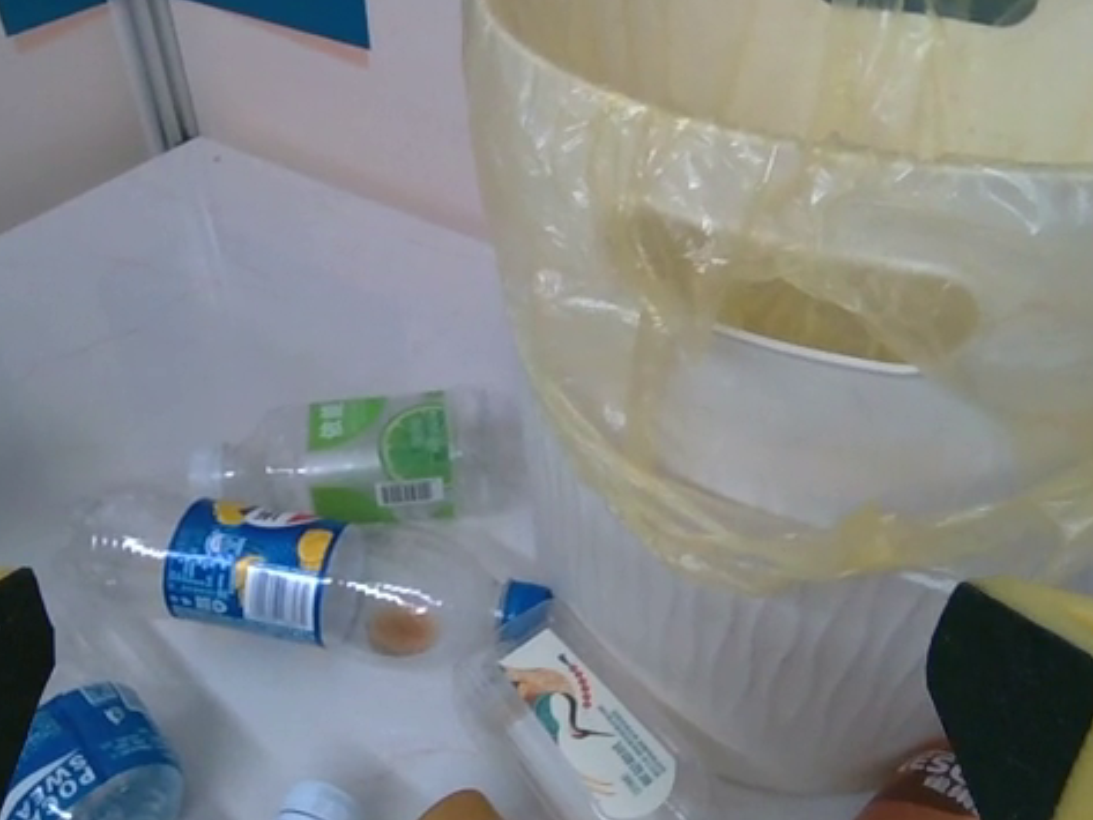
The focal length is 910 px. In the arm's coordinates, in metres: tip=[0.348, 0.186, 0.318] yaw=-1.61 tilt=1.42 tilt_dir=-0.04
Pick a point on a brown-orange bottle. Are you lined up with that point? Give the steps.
Brown-orange bottle: pixel (932, 807)
Spot straight below the gripper: below the picture
Gap right in the picture ≈ 0.147 m
Gap up in the picture ≈ 0.094 m
Picture right, in the arm's axes = (cos(yaw), sin(yaw)) = (cos(-1.61), sin(-1.61)) = (-0.039, -0.999)
Picture up, in the arm's axes = (-sin(yaw), cos(yaw)) = (0.999, -0.039)
Move = gap right * picture right + gap up * picture up = 0.147 * (-0.039, -0.999) + 0.094 * (0.999, -0.039) = (0.088, -0.151) m
Goal = tip + move = (0.348, 0.186) + (0.088, -0.151) = (0.436, 0.035) m
Length of the move = sqrt(0.088^2 + (-0.151)^2) = 0.175 m
Lined up (within 0.02 m)? 0.175 >= 0.02, so no
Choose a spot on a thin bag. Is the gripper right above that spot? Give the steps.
Thin bag: pixel (828, 248)
Spot straight below the gripper: below the picture
Gap right in the picture ≈ 0.071 m
Gap up in the picture ≈ 0.105 m
Picture right, in the arm's axes = (cos(yaw), sin(yaw)) = (cos(-1.61), sin(-1.61)) = (-0.039, -0.999)
Picture up, in the arm's axes = (-sin(yaw), cos(yaw)) = (0.999, -0.039)
Move = gap right * picture right + gap up * picture up = 0.071 * (-0.039, -0.999) + 0.105 * (0.999, -0.039) = (0.102, -0.075) m
Goal = tip + move = (0.348, 0.186) + (0.102, -0.075) = (0.450, 0.111) m
Length of the move = sqrt(0.102^2 + (-0.075)^2) = 0.127 m
Lined up (within 0.02 m)? 0.127 >= 0.02, so no
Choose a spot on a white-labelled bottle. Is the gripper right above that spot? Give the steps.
White-labelled bottle: pixel (585, 733)
Spot straight below the gripper: below the picture
Gap right in the picture ≈ 0.030 m
Gap up in the picture ≈ 0.121 m
Picture right, in the arm's axes = (cos(yaw), sin(yaw)) = (cos(-1.61), sin(-1.61)) = (-0.039, -0.999)
Picture up, in the arm's axes = (-sin(yaw), cos(yaw)) = (0.999, -0.039)
Move = gap right * picture right + gap up * picture up = 0.030 * (-0.039, -0.999) + 0.121 * (0.999, -0.039) = (0.120, -0.035) m
Goal = tip + move = (0.348, 0.186) + (0.120, -0.035) = (0.468, 0.151) m
Length of the move = sqrt(0.120^2 + (-0.035)^2) = 0.125 m
Lined up (within 0.02 m)? 0.125 >= 0.02, so no
